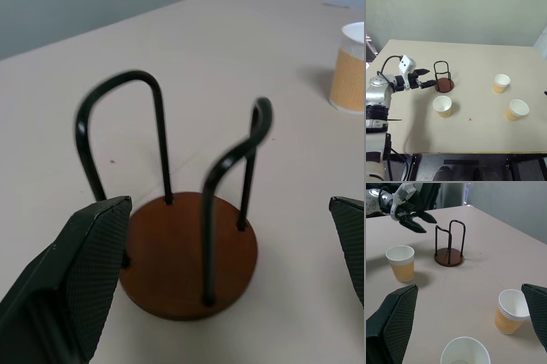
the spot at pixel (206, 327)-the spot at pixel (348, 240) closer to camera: The spot at pixel (348, 240).
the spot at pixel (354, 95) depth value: 33.2 centimeters.
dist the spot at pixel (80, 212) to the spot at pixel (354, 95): 35.5 centimeters.
